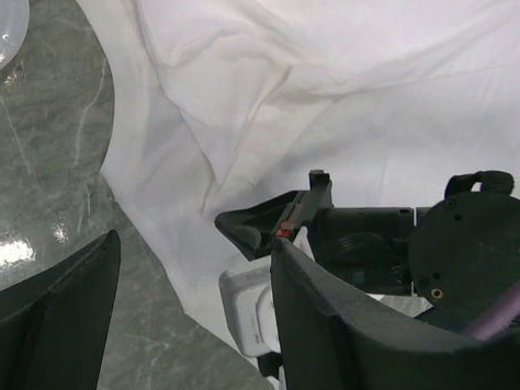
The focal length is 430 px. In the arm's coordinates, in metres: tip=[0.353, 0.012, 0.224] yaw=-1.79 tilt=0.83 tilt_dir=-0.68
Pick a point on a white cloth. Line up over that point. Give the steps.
White cloth: pixel (404, 72)
Where the gripper would land: (87, 177)
Gap right in the picture ≈ 0.342 m
Gap up in the picture ≈ 0.104 m
Picture right, in the arm's axes = (cos(yaw), sin(yaw)) = (cos(-1.79), sin(-1.79)) = (-0.217, -0.976)
Picture up, in the arm's axes = (-sin(yaw), cos(yaw)) = (0.976, -0.217)
Move = gap right × picture right + gap up × picture up = 0.342 × (-0.217, -0.976) + 0.104 × (0.976, -0.217) = (0.027, -0.356) m
New position = tip + move = (0.353, 0.012) + (0.027, -0.356) = (0.380, -0.344) m
Distance to move = √(0.027² + (-0.356)²) = 0.357 m
Lined up already (within 0.02 m)? 0.357 ≥ 0.02, so no
